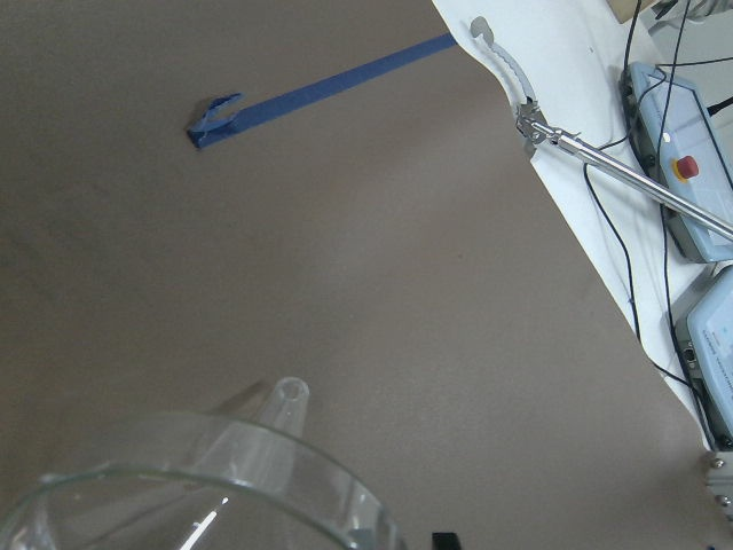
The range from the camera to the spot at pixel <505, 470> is 28 cm.
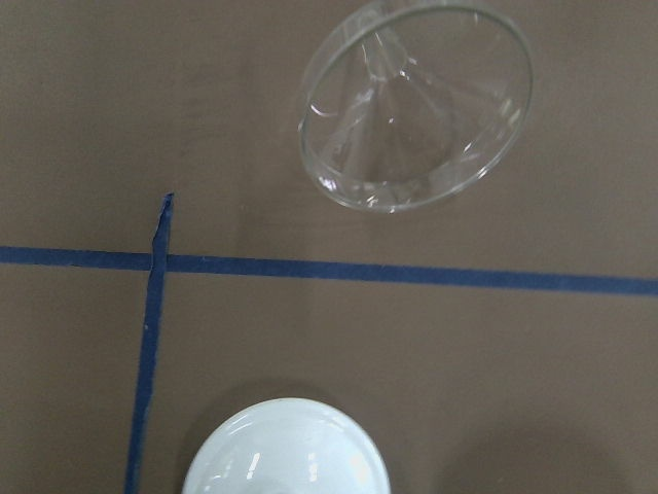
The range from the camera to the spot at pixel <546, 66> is 30 cm.
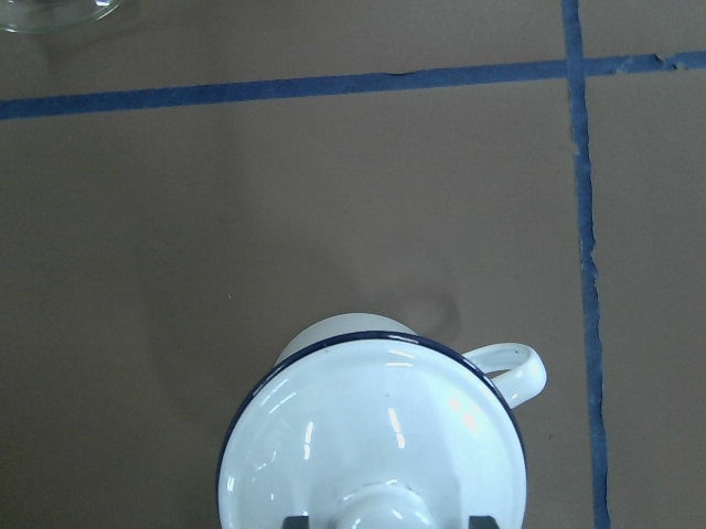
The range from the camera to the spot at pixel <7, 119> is 26 cm.
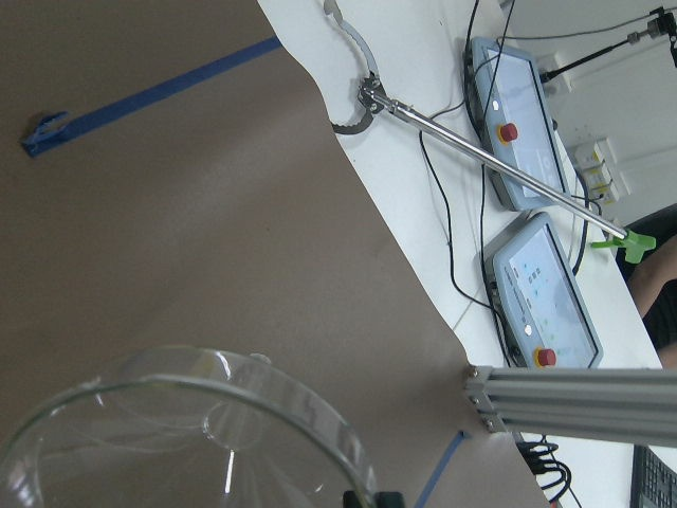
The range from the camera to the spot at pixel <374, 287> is 46 cm.
